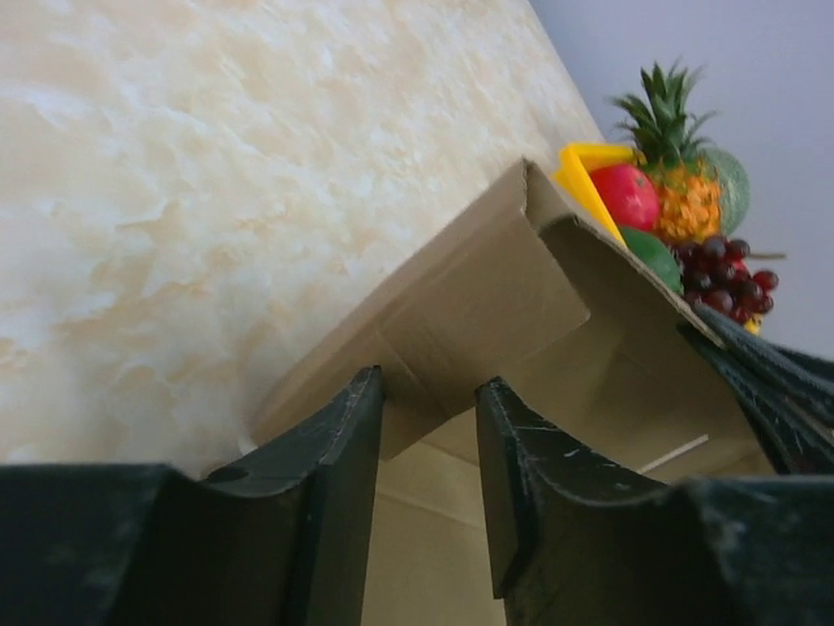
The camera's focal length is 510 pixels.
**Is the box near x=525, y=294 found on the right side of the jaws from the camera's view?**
yes

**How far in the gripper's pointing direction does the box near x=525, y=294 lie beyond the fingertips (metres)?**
0.008 metres or so.

